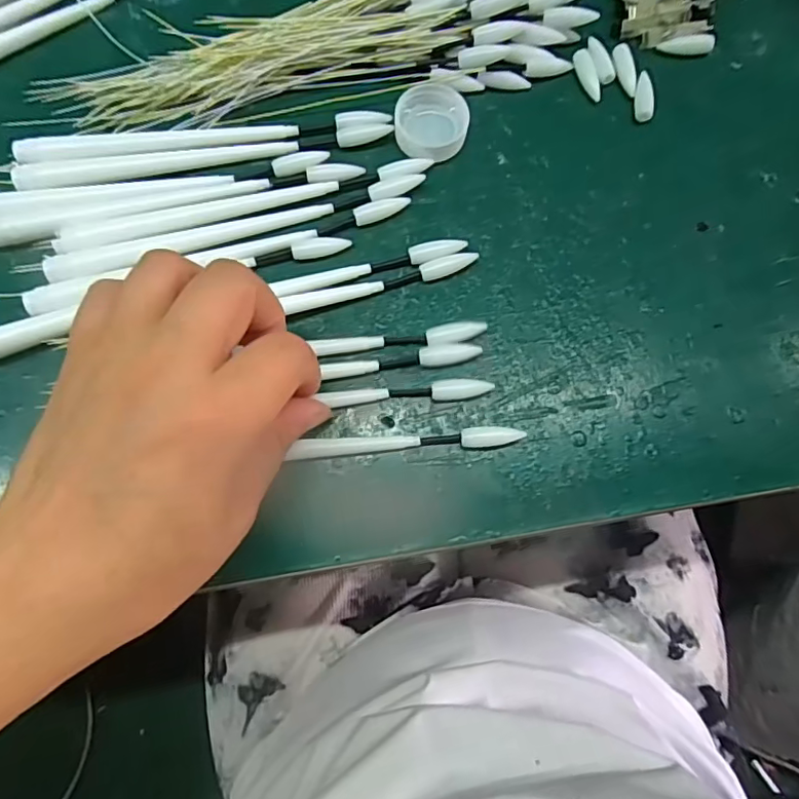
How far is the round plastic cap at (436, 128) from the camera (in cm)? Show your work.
Edge pixels: (434, 83), (435, 163)
Actual size ≈ 3.5 cm
Apparent size = sqrt((435 - 434)^2 + (163 - 83)^2) = 80 px
Focal length ≈ 570 px
Depth = focal length * actual size / apparent size = 570 * 3.5 / 80 = 24.9 cm
